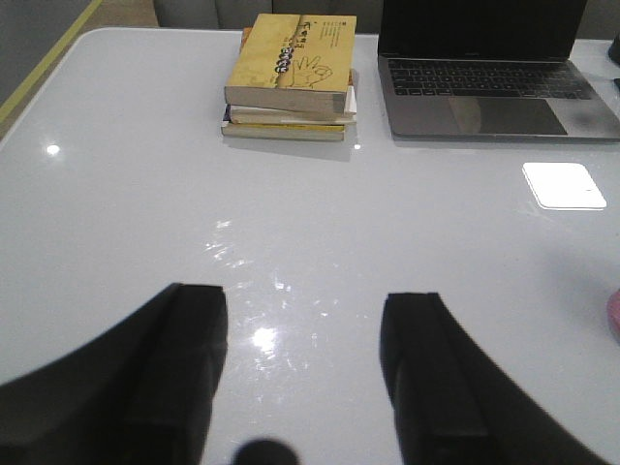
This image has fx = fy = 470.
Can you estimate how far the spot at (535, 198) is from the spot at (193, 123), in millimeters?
420 mm.
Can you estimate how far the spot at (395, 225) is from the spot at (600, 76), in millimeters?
482 mm.
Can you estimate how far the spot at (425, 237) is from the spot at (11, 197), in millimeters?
436 mm.
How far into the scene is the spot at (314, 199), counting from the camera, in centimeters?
51.8 cm.
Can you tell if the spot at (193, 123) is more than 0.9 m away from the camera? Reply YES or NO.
NO.
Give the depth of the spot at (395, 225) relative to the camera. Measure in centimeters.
49.3 cm.
